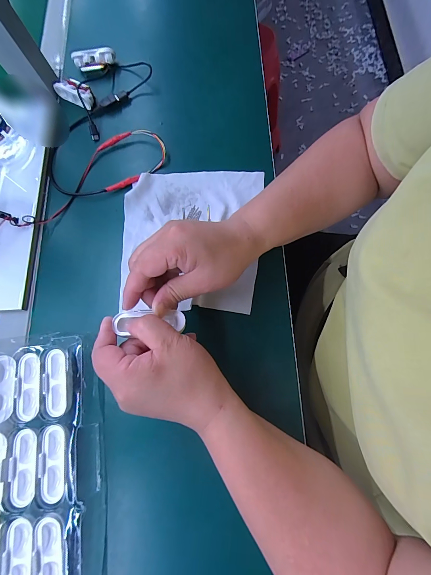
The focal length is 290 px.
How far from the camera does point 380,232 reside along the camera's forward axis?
23.1 cm

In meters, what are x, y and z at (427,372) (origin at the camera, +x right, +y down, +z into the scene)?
(0.129, 0.052, 0.175)

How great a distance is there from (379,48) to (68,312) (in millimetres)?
1600

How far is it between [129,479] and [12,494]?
0.11m

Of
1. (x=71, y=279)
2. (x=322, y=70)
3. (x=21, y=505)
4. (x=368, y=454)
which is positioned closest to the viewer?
(x=368, y=454)

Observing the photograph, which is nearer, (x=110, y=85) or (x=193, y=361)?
(x=193, y=361)

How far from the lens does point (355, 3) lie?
1.25 meters

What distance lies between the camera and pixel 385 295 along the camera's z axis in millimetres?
216

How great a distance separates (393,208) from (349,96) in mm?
1257

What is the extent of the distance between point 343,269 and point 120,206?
1.027 ft

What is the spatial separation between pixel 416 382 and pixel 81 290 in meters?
0.34

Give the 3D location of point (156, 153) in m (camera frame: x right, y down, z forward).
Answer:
(-0.084, -0.190, 0.405)

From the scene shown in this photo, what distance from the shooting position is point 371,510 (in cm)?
22.8

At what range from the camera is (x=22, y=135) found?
380 millimetres

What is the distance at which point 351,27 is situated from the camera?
122.2 cm

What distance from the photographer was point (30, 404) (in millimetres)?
297

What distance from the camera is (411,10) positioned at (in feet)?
3.33

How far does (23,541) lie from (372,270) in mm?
393

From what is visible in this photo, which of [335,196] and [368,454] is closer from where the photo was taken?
[368,454]

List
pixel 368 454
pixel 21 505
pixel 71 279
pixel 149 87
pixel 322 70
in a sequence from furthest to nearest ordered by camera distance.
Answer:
pixel 322 70 > pixel 149 87 > pixel 71 279 > pixel 21 505 > pixel 368 454

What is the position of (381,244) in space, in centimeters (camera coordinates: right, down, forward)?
(13.3, -3.5, 22.9)

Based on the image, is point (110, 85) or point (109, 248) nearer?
point (109, 248)

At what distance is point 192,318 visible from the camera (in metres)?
0.35
